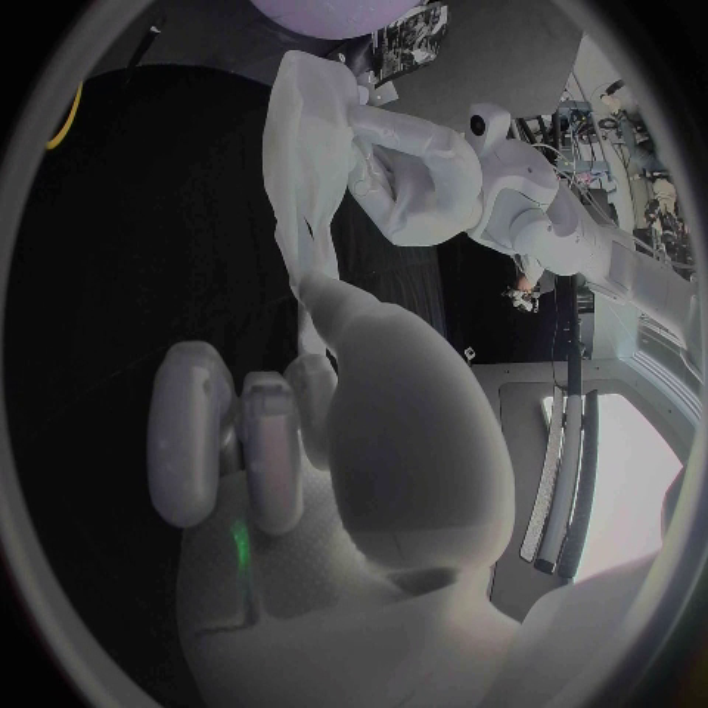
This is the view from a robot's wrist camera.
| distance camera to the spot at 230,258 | 18.0 inches |
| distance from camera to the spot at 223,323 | 17.8 inches |
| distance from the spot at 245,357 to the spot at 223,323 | 3.7 inches |
